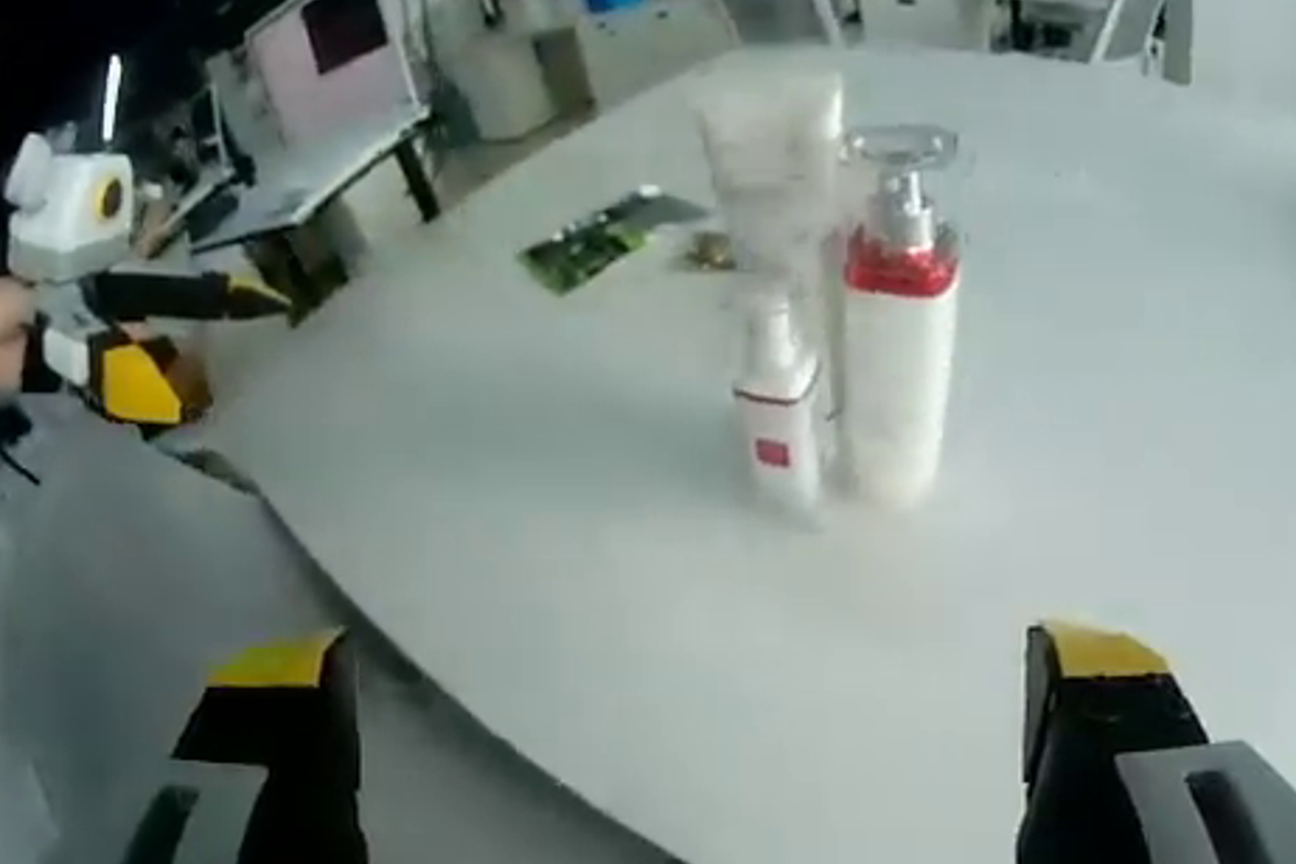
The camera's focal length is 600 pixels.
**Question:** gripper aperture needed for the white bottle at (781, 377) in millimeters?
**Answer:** 31mm

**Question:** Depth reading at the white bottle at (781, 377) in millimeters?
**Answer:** 210mm

